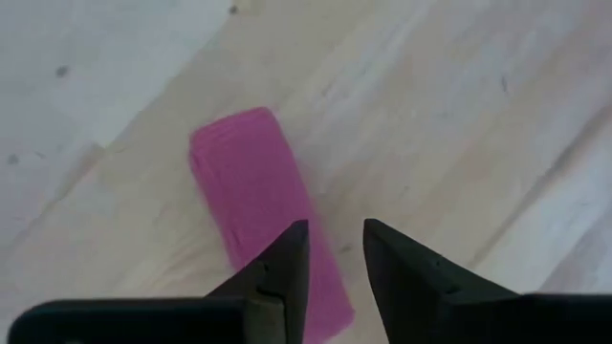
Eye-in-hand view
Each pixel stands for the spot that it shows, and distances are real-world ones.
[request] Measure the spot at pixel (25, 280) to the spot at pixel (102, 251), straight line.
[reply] 1.5 inches.
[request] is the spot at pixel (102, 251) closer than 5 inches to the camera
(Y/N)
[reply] N.
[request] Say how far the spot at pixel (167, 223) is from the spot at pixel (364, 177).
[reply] 4.2 inches.
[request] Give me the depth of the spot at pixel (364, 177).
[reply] 6.8 inches.
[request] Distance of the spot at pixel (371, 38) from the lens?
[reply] 6.6 inches.
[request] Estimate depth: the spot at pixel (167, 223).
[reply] 6.3 inches.
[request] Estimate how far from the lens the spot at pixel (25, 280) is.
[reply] 5.9 inches.
